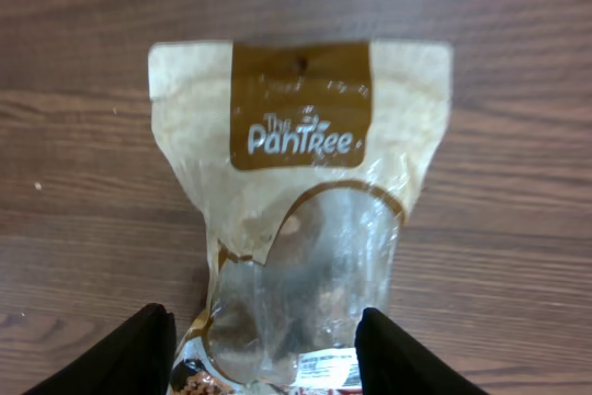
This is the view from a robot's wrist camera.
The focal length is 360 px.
What's the offset between my fingertips and the beige printed pouch, per axis of my own frame, in meters?

0.018 to the right / 0.026 up / 0.100 forward

